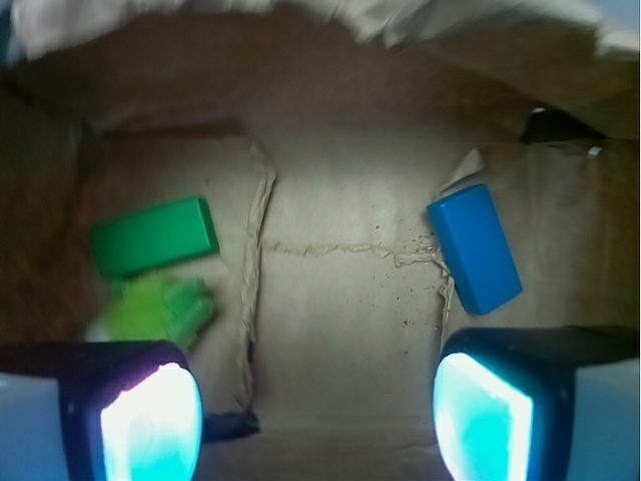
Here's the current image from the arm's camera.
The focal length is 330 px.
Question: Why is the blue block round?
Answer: It isn't round; the blue block is rectangular.

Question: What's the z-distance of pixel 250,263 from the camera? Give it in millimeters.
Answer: Approximately 183mm.

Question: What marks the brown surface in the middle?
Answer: Creases and small dark specks

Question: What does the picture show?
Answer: A gripper with glowing fingertips reaches into a brown paper-like container holding a few colourful objects, including rectangular blocks.

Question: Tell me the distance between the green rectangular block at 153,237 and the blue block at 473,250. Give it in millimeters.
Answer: Straight line: 167mm.

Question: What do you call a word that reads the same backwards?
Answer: A palindrome

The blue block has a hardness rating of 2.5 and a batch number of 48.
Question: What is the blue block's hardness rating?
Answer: 2.5

